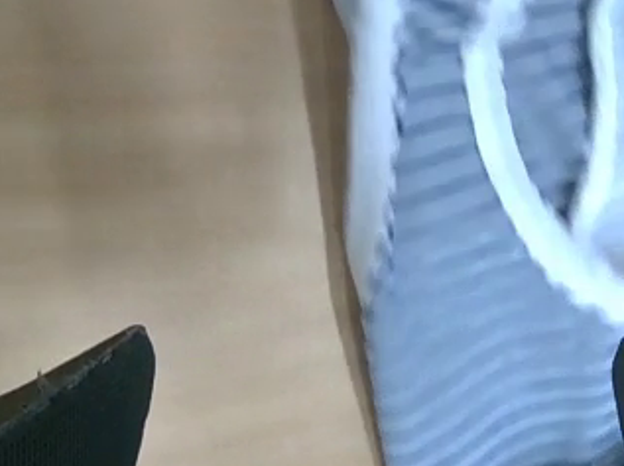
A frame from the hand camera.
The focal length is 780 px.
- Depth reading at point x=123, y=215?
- 8.1 inches.
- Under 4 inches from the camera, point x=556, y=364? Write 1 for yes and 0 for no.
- 0
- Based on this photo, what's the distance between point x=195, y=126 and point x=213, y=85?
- 0.5 inches.
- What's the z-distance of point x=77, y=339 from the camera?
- 8.3 inches.
